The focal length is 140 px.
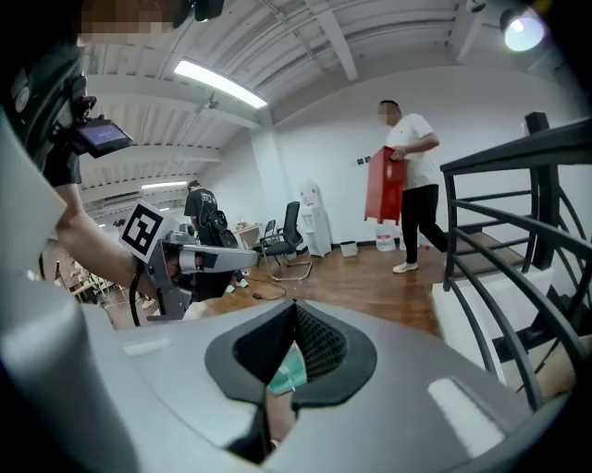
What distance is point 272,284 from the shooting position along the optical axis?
162.0 centimetres

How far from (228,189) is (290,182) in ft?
5.84

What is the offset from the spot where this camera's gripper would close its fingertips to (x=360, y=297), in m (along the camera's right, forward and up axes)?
(0.533, 0.939, -0.466)

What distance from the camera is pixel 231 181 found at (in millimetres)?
3014

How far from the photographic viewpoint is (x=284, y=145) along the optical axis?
2.21m

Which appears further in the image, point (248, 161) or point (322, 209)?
point (248, 161)

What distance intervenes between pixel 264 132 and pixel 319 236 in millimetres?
2075

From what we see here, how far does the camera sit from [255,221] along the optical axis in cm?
299.2

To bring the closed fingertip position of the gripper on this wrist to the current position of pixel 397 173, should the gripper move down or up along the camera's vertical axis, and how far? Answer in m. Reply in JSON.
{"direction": "up", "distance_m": 0.513}

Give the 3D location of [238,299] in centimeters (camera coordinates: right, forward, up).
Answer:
(-64.9, 140.8, -71.6)

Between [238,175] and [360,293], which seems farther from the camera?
[238,175]

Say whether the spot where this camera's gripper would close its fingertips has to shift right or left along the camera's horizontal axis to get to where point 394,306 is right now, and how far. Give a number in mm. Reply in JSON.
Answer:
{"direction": "right", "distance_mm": 710}

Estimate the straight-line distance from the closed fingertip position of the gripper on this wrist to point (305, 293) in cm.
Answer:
131.3

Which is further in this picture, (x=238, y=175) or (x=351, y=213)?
(x=238, y=175)

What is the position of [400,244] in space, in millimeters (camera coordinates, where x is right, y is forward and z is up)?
(1370, 1593, -118)

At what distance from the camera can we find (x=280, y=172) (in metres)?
2.25

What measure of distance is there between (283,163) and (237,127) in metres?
1.34

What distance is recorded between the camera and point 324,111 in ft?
5.68

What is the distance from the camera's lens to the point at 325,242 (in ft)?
7.16

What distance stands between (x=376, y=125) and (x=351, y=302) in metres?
2.21

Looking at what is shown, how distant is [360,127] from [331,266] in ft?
6.55

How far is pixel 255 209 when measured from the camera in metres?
2.89

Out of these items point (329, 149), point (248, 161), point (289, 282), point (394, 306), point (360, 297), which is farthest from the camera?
point (248, 161)

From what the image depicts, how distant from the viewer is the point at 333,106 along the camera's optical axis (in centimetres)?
164.6

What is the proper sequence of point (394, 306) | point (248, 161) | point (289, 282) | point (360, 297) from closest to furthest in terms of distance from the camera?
point (394, 306), point (360, 297), point (289, 282), point (248, 161)

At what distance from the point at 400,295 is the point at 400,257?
712 millimetres

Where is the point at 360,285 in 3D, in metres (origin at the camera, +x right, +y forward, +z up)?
(0.599, 1.215, -0.469)
